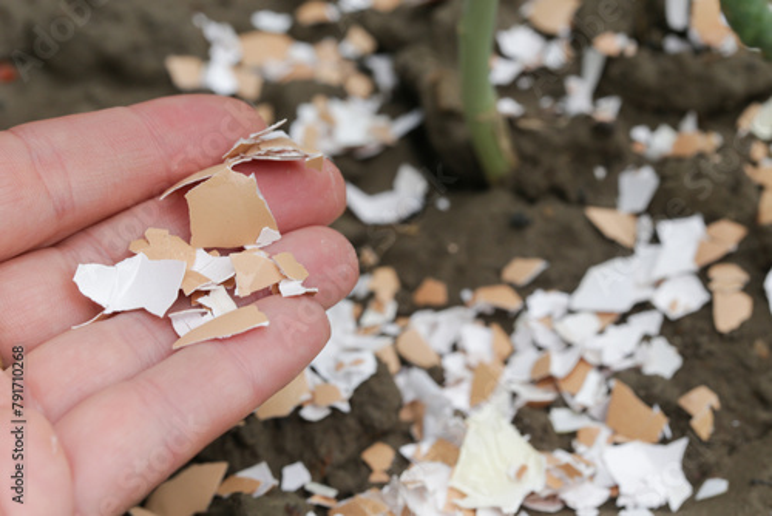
- How far does the camera sit from the crushed eggshell at (132, 285)?
- 9.8 in
- Checking: how far is the surface at (666, 152) from my camera right now?
- 13.0 in
- Please compute the straight-line distance between the surface at (666, 152) and the crushed eggshell at (132, 285).
- 6.3 in
